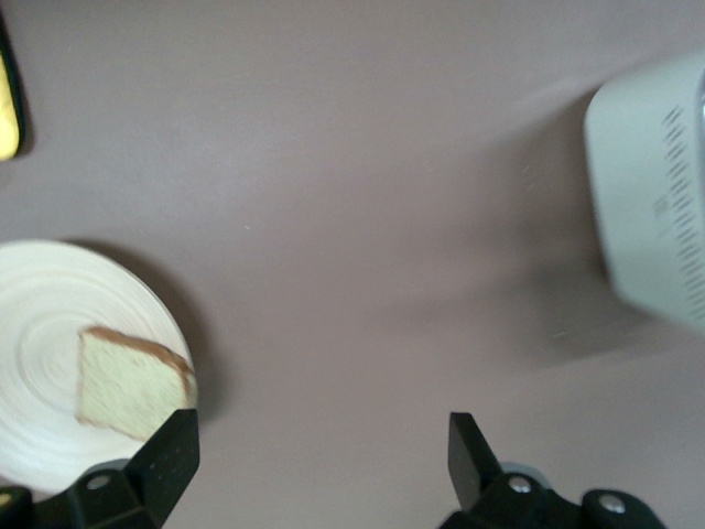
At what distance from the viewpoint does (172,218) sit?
481 millimetres

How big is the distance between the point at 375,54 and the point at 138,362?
1.374ft

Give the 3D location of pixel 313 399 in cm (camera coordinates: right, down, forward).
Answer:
(-5.1, 16.2, 51.9)

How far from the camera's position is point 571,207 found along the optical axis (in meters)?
0.47

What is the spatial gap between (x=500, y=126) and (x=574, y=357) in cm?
28.4

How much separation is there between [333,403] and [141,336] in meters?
0.24

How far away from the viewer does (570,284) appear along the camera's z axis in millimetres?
488

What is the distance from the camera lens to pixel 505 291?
49.0cm

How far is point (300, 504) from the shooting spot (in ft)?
1.79

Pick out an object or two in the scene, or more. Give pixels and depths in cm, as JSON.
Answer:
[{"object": "toaster", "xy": [655, 209], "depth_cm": 35.8}, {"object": "bread", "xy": [133, 379], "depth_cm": 47.3}, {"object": "plate", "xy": [44, 332], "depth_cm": 49.6}]

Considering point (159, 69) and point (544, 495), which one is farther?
point (159, 69)

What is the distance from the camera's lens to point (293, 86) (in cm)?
45.1

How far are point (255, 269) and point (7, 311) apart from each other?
289 mm

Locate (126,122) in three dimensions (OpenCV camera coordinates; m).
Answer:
(-0.250, -0.156, 0.461)

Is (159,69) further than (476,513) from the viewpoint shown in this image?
Yes

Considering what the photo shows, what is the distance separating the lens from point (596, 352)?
1.647ft

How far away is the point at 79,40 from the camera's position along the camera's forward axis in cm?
44.6
